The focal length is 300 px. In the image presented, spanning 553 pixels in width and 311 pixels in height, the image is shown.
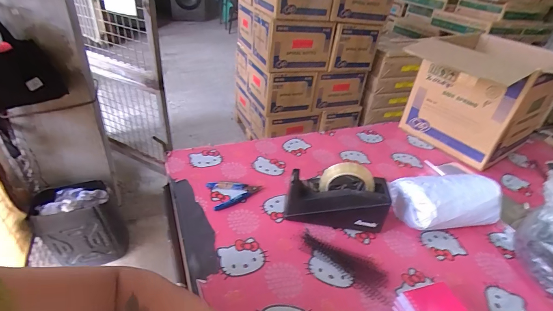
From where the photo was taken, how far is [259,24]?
2027 mm

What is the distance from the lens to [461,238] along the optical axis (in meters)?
0.634

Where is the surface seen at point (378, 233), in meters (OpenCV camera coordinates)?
(0.210, 0.160, 0.625)

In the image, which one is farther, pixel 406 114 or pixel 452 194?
pixel 406 114

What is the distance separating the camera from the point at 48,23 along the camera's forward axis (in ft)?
3.628

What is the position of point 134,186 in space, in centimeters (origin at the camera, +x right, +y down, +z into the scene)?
(-91.2, 20.2, 197.4)

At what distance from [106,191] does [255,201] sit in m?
1.115

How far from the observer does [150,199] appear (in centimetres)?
193.1

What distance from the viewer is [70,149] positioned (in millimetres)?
1525

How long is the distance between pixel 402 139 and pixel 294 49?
119.9 centimetres

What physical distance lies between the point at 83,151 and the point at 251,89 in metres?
1.224

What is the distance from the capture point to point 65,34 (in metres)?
1.124

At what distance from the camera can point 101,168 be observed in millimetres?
1641

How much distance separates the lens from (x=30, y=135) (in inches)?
51.88

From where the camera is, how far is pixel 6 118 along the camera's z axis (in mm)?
1241

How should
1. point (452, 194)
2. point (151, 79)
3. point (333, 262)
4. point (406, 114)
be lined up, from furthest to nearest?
point (151, 79)
point (406, 114)
point (452, 194)
point (333, 262)

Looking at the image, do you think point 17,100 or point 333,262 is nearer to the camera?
point 333,262

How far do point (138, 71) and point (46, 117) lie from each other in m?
0.580

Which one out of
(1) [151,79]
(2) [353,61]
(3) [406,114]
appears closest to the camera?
(3) [406,114]

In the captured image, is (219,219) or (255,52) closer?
(219,219)

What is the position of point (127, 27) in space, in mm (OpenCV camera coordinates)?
(-845, -723, 1748)

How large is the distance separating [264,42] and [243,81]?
46.9 cm

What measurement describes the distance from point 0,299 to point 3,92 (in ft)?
4.096
